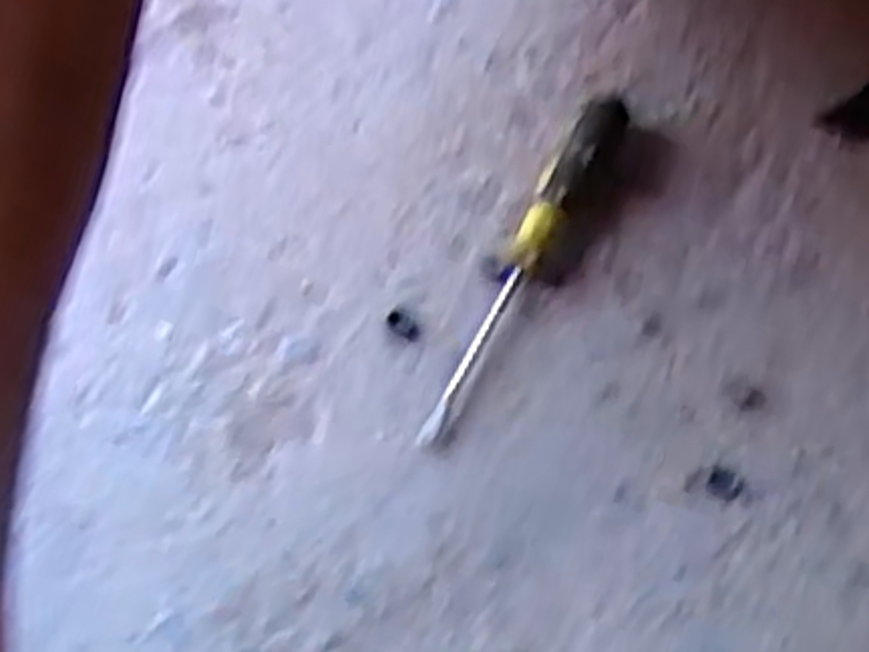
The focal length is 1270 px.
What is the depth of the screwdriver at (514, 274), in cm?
61.0
